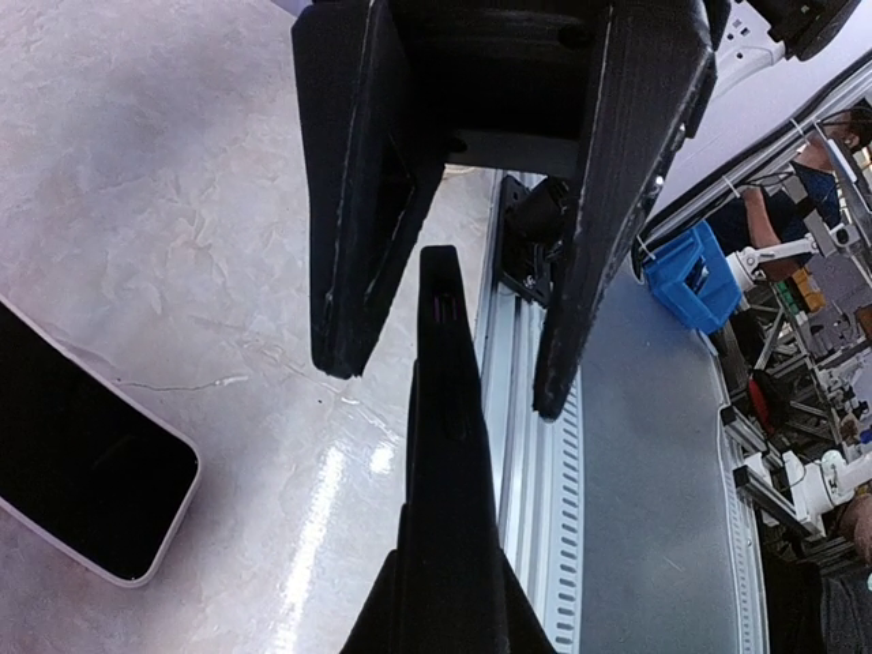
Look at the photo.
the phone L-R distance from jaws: left: 14.3 cm
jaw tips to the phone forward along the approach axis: 5.5 cm
